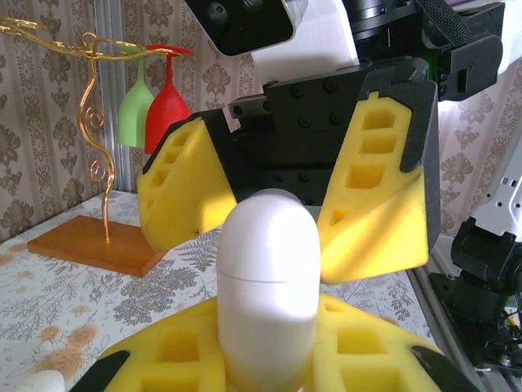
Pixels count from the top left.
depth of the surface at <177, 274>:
51.2 cm
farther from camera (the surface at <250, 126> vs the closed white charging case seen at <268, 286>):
the surface at <250, 126>
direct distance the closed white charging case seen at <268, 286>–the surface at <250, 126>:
13.8 cm
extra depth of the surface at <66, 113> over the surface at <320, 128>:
51.8 cm
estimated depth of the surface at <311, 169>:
16.5 cm
